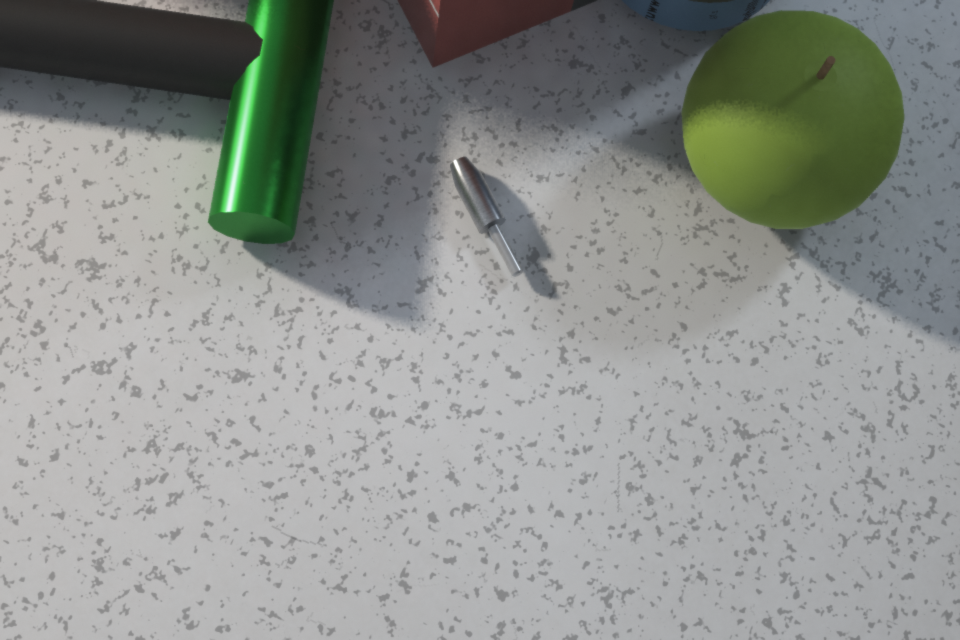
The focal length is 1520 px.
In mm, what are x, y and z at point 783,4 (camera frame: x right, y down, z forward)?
(104, -108, 520)

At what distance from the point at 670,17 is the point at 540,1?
44 millimetres

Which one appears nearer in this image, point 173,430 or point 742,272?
point 173,430

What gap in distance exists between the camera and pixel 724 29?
0.52 meters

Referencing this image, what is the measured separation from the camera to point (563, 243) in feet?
1.60

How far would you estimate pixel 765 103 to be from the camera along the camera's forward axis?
0.44 m

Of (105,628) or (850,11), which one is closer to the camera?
(105,628)

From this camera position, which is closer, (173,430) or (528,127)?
(173,430)

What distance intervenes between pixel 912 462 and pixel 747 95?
5.03 inches

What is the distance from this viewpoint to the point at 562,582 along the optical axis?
456 millimetres

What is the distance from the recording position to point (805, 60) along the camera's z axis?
17.50 inches

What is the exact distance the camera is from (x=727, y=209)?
474 mm

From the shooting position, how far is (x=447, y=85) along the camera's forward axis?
50.1cm

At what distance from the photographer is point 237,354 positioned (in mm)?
469

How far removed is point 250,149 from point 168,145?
1.59 inches

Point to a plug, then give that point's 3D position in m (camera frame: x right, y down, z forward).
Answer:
[483, 208], at (0.001, -0.035, 0.479)

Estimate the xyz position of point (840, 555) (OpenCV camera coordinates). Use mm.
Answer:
(110, 72, 466)

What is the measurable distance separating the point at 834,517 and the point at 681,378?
0.06 meters
